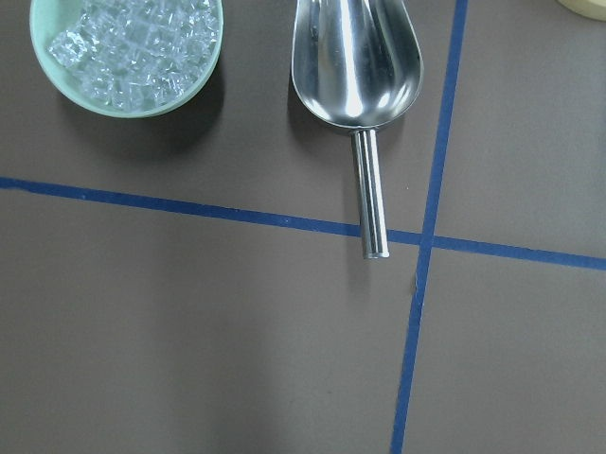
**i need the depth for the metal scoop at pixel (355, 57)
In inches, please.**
It's 13.5 in away.

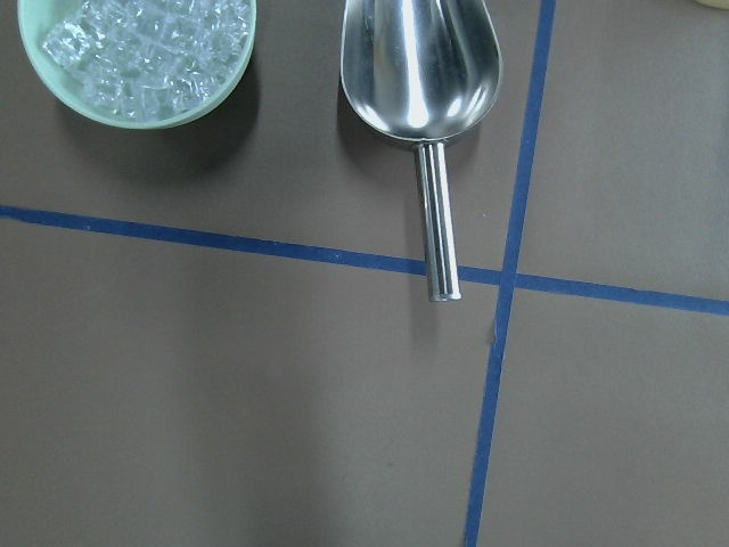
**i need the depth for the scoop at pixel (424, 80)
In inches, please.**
It's 13.2 in away.

